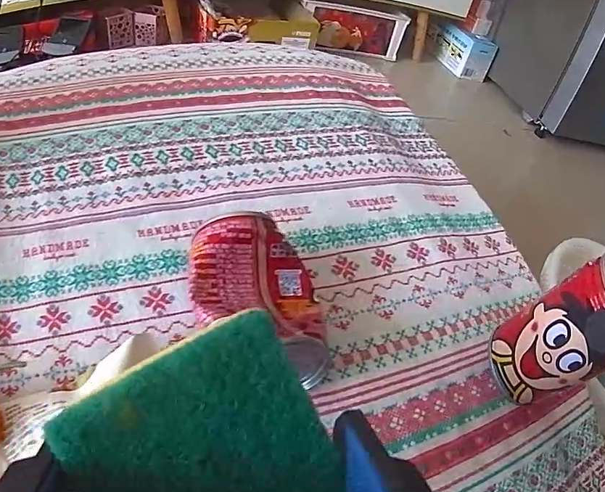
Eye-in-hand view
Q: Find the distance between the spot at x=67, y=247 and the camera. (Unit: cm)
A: 23.3
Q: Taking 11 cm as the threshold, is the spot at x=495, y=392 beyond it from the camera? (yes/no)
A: yes
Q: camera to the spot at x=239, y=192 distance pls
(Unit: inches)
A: 11.5
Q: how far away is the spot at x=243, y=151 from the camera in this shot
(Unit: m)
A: 0.321
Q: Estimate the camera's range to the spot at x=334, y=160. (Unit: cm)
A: 33.6
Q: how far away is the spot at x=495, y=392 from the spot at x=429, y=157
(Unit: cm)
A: 22.3
